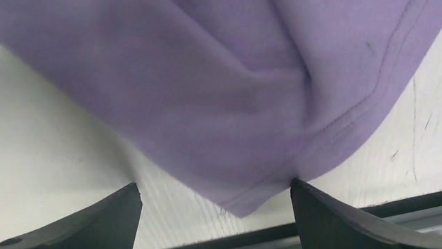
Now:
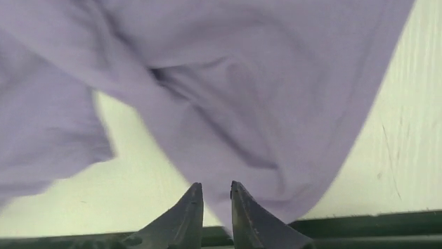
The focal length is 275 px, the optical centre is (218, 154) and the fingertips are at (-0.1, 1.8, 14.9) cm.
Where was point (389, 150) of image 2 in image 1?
[416, 120]
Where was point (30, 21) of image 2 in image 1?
out of view
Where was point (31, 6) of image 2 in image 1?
out of view
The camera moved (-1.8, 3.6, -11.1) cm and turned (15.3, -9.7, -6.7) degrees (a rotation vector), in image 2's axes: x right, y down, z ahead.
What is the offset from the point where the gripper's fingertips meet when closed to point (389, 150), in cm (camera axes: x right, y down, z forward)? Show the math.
In image 1: (416, 120)
Lens distortion: small
With the camera's turn undone = (416, 120) rotated by (-15.3, 9.7, 6.7) degrees = (500, 225)
Disparity in x = 500 - 389 = 111 px
Pixels from centre = 500 - 218 = 282 px
Depth = (focal length * move right - pixels from centre * move ahead) / disparity = (275 * (-1.8) - 282 * (-11.1)) / 111 = (-495 - (-3130.2)) / 111 = 2635.2 / 111 = 23.7 cm
Right of the camera ~ 14.9 cm
Down from the camera ~ -0.3 cm
Offset = (right, down, depth) - fingertips = (14.9, -0.3, 23.7) - (-0.1, 1.8, 14.9) = (15.0, -2.1, 8.8) cm
Between the fingers? no
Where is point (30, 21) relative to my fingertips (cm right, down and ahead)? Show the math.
In image 1: out of view, so can't triangulate
Depth ~ 23.0 cm
Right of the camera ~ -15.9 cm
Down from the camera ~ -11.2 cm
Offset = (right, down, depth) - fingertips = (-15.9, -11.2, 23.0) - (-0.1, 1.8, 14.9) = (-15.8, -13.0, 8.1) cm
Between the fingers? no
